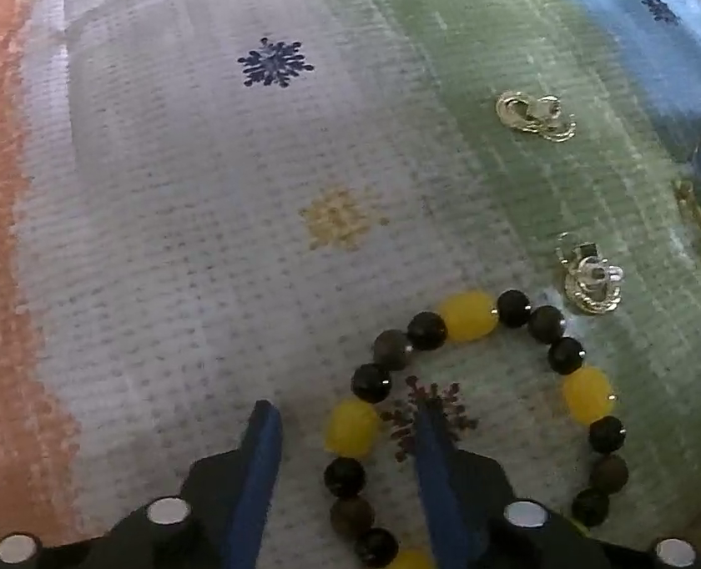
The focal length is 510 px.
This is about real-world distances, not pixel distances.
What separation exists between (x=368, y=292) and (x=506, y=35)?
0.385 ft

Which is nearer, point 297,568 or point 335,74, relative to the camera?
point 297,568

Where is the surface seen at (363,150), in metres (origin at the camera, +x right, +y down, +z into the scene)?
(0.004, -0.039, 0.146)

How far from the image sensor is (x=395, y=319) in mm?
128

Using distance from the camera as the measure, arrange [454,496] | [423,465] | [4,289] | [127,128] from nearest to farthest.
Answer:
[454,496] → [423,465] → [4,289] → [127,128]

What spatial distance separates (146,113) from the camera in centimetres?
14.6

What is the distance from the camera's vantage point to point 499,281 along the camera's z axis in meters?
0.134

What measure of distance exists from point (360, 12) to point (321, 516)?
0.164 m

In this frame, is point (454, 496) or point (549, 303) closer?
point (454, 496)

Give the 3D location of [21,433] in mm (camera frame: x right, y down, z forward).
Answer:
(-84, 38, 107)

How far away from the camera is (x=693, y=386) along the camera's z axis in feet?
0.408

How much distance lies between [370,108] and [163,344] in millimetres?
93

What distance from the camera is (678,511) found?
0.110 m

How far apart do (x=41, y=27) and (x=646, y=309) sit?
242mm

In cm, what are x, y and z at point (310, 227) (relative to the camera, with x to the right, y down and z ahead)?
(-1.0, -1.5, 13.5)

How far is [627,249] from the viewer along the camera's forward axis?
141 millimetres

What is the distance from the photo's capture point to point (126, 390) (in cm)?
11.5

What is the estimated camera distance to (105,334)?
0.391 ft

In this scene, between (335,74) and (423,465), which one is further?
(335,74)

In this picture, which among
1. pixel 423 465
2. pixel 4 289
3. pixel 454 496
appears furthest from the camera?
pixel 4 289

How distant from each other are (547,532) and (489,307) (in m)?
0.064

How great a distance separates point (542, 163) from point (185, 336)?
0.381 feet

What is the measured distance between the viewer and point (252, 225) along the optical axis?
0.134 m
